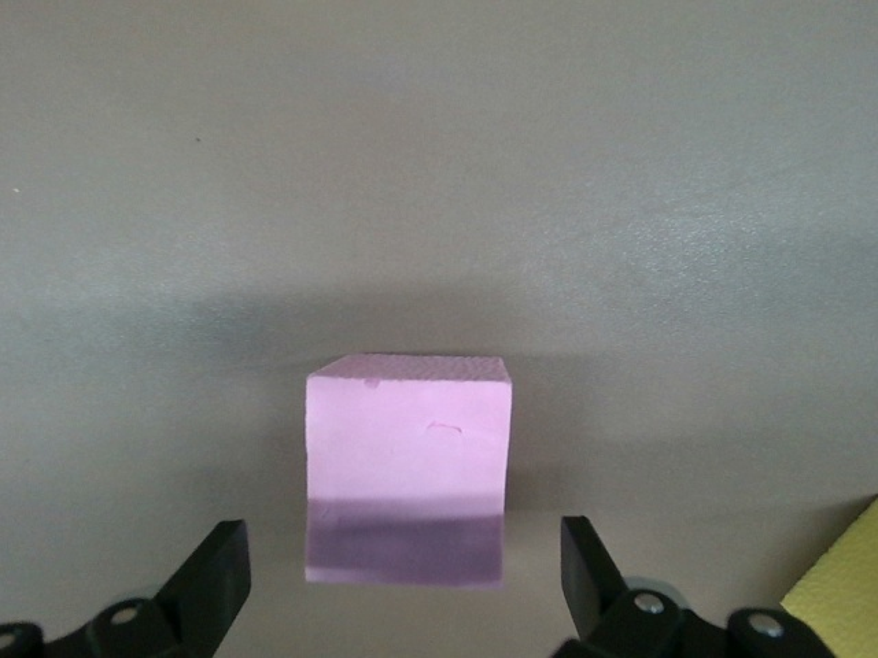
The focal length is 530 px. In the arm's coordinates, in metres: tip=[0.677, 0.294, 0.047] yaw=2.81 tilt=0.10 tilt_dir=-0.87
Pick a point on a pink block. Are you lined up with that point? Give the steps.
Pink block: pixel (408, 453)
Where the gripper would land: (406, 524)
Gap right in the image: about 0.002 m
Gap up in the image: about 0.024 m
Image right, in the arm's axes = (cos(yaw), sin(yaw)) = (cos(2.81), sin(2.81)) = (-0.946, 0.326)
Image up, in the arm's axes = (-sin(yaw), cos(yaw)) = (-0.326, -0.946)
Move = gap right * image right + gap up * image up = 0.002 * (-0.946, 0.326) + 0.024 * (-0.326, -0.946) = (-0.010, -0.022) m
New position = tip + move = (0.677, 0.294) + (-0.010, -0.022) = (0.667, 0.272) m
Distance to move = sqrt((-0.010)^2 + (-0.022)^2) = 0.024 m
Lined up (within 0.02 m)? 0.024 >= 0.02, so no
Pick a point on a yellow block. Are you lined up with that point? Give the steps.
Yellow block: pixel (837, 590)
Where the gripper would land: (406, 524)
Gap right in the image: about 0.153 m
Gap up in the image: about -0.038 m
Image right, in the arm's axes = (cos(yaw), sin(yaw)) = (cos(2.81), sin(2.81)) = (-0.946, 0.326)
Image up, in the arm's axes = (-sin(yaw), cos(yaw)) = (-0.326, -0.946)
Move = gap right * image right + gap up * image up = 0.153 * (-0.946, 0.326) + (-0.038) * (-0.326, -0.946) = (-0.132, 0.086) m
New position = tip + move = (0.677, 0.294) + (-0.132, 0.086) = (0.545, 0.380) m
Distance to move = sqrt((-0.132)^2 + 0.086^2) = 0.158 m
Lined up (within 0.02 m)? 0.158 >= 0.02, so no
